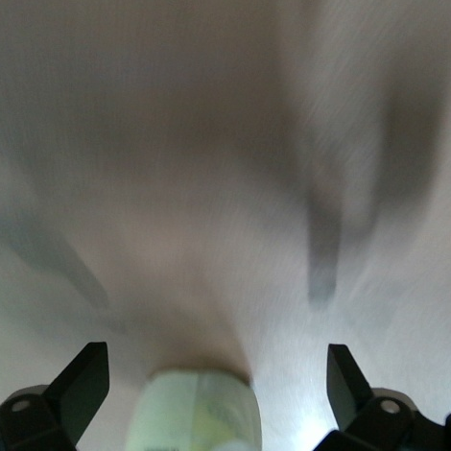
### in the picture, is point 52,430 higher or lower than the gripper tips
lower

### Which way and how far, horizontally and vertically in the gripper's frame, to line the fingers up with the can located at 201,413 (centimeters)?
left by 1.0, then down by 3.5

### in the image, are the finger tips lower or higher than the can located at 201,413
higher

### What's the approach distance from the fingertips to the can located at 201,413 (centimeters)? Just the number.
2.1

